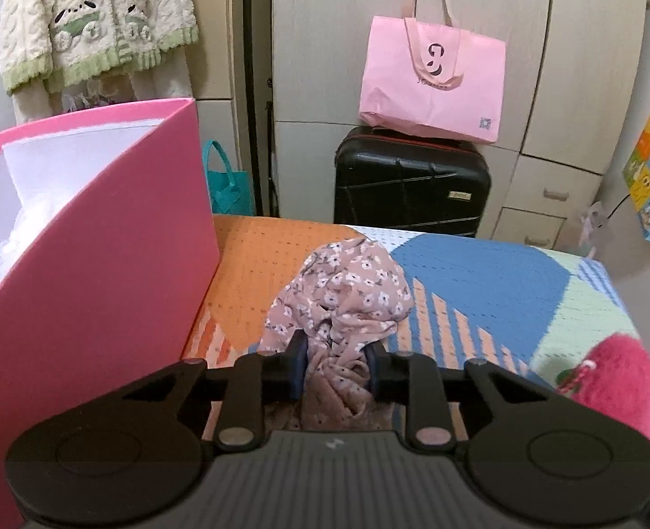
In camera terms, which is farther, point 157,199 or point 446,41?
point 446,41

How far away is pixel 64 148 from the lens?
16.3cm

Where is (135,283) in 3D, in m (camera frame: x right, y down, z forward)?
(-0.073, 0.008, 0.115)

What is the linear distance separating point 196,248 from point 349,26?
2.430 ft

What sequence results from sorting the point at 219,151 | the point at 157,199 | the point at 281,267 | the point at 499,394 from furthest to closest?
the point at 219,151 → the point at 281,267 → the point at 157,199 → the point at 499,394

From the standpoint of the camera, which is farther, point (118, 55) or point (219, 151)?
point (219, 151)

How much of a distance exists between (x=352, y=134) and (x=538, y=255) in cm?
62.1

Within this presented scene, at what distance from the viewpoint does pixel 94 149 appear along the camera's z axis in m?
0.164

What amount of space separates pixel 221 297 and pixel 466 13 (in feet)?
2.682

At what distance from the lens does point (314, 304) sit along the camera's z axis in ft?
0.453

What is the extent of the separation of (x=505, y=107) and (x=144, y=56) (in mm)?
942

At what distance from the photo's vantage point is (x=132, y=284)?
0.113 meters

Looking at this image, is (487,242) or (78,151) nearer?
(78,151)

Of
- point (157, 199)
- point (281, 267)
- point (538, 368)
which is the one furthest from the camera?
point (281, 267)

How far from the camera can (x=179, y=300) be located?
157mm

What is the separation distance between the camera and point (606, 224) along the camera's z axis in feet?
2.485

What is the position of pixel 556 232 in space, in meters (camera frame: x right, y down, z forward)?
(0.777, -0.106, 0.935)

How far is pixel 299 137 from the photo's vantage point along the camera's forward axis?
87.1cm

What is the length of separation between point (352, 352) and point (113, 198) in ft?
0.337

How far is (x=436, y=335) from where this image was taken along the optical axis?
0.585 feet

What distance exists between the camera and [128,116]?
151 mm

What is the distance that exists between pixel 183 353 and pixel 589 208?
1149 mm

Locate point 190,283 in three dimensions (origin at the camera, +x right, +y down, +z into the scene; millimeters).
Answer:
(-72, 10, 170)
